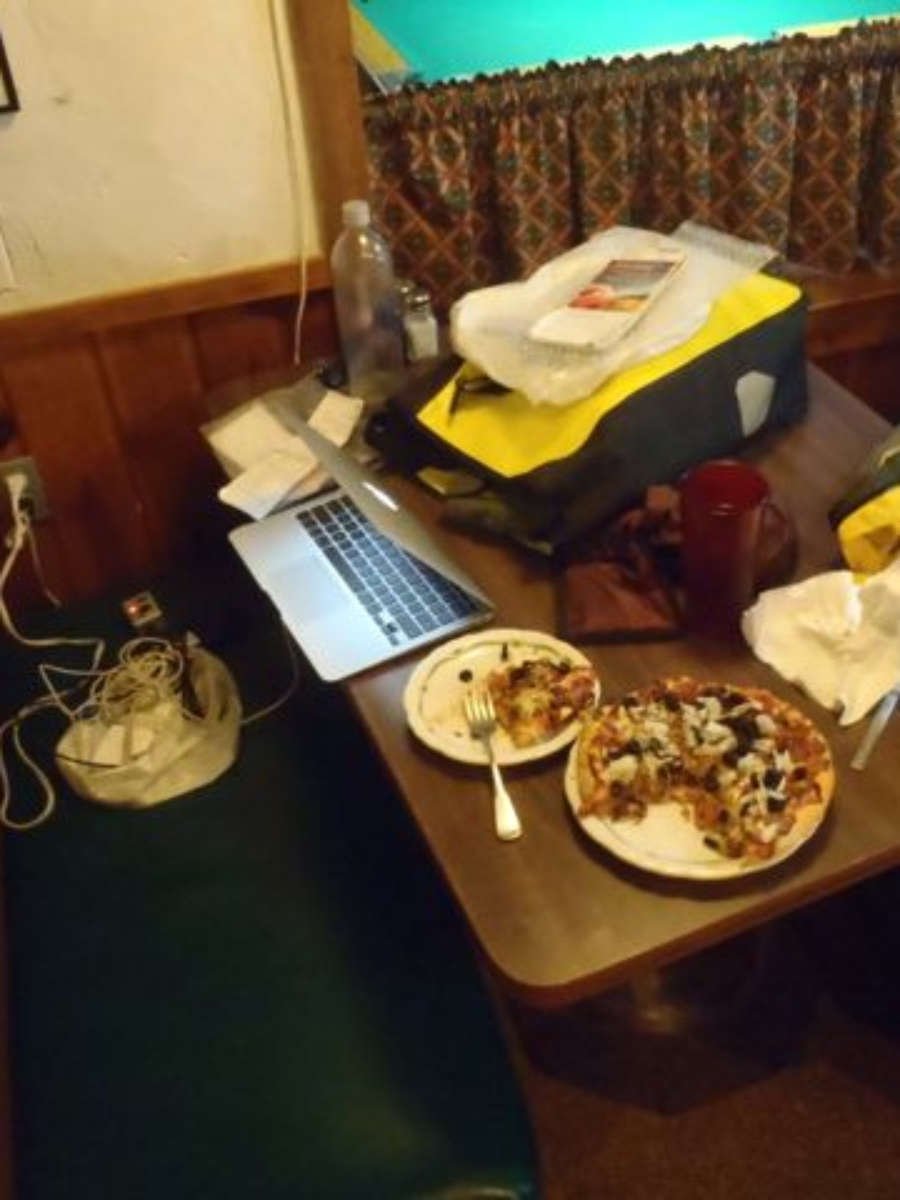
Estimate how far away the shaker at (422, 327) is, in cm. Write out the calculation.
Edge pixels: (407, 283), (420, 362)
Real span ≈ 11.4 cm
Span in pixels = √((420 − 407)² + (362 − 283)²) = 80 px
Focal length ≈ 1290 px
Depth = focal length × real span / span in pixels = 1290 × 11.4 / 80 = 183.8 cm
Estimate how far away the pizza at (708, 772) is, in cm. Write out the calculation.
Edge pixels: (574, 772), (834, 772)
Real span ≈ 23.4 cm
Span in pixels = 834 − 574 = 260 px
Depth = focal length × real span / span in pixels = 1290 × 23.4 / 260 = 116.1 cm
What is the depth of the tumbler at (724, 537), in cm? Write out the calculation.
Edge pixels: (724, 460), (724, 636)
Real span ≈ 17.8 cm
Span in pixels = 636 − 460 = 176 px
Depth = focal length × real span / span in pixels = 1290 × 17.8 / 176 = 130.5 cm
